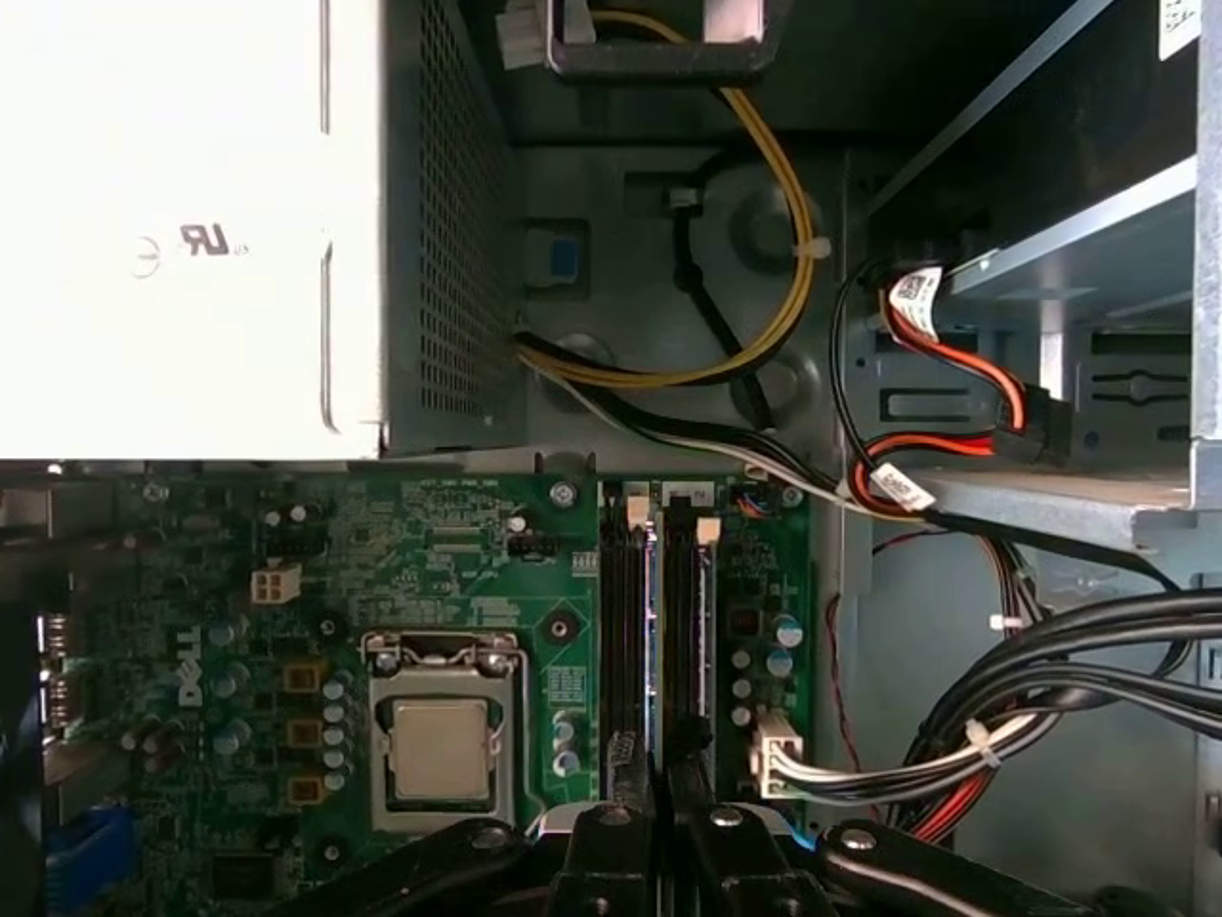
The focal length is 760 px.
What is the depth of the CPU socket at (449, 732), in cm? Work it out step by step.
Actual size ≈ 4.6 cm
Opposite edges: (371, 732), (516, 732)
Size in the image = 516 − 371 = 145 px
Depth = focal length × actual size ÷ size in the image = 760 × 4.6 ÷ 145 = 24.1 cm
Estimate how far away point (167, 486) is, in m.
0.244
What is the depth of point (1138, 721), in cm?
26.2
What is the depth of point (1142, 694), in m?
0.165
